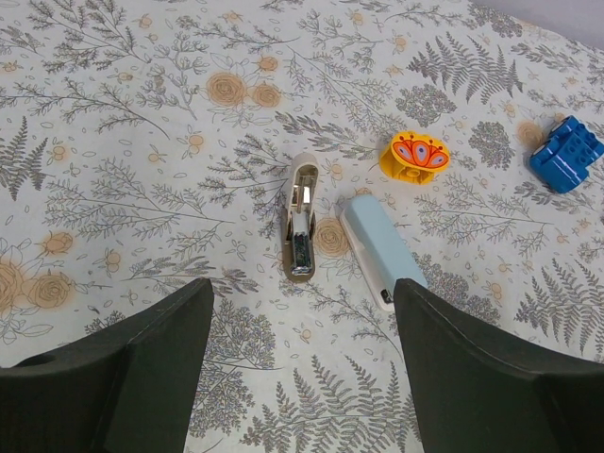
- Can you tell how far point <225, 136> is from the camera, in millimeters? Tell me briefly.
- Somewhere near 396 mm.
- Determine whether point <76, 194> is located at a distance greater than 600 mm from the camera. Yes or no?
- no
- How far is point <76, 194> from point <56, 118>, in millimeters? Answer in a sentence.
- They're about 77 mm apart.
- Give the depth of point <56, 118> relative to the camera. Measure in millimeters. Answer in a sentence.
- That's 367 mm.
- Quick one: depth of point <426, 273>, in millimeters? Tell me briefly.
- Approximately 396 mm.
